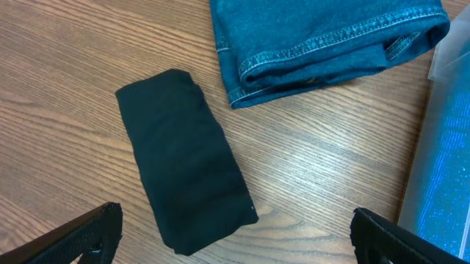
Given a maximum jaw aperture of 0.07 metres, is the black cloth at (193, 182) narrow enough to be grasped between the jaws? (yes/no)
No.
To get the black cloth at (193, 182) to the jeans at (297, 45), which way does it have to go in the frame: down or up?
Up.
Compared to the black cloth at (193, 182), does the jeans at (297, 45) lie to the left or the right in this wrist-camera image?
Right.
